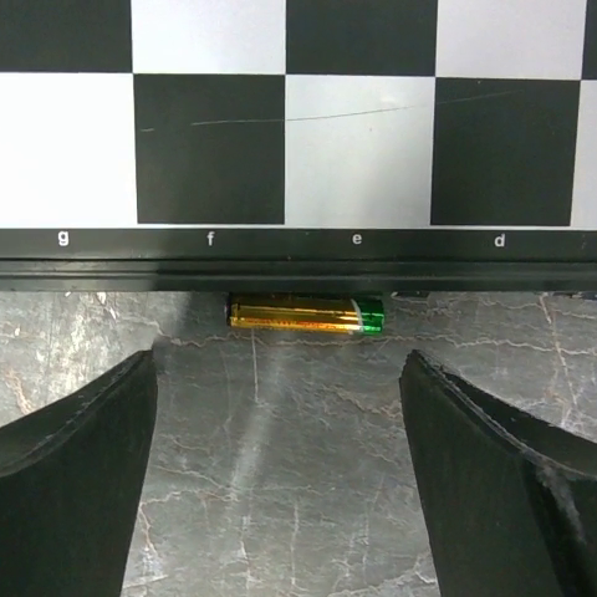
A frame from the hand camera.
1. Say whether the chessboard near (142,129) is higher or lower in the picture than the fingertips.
higher
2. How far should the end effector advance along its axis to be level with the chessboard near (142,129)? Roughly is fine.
3 cm
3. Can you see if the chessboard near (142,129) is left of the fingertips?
yes
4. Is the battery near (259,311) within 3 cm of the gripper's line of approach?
yes
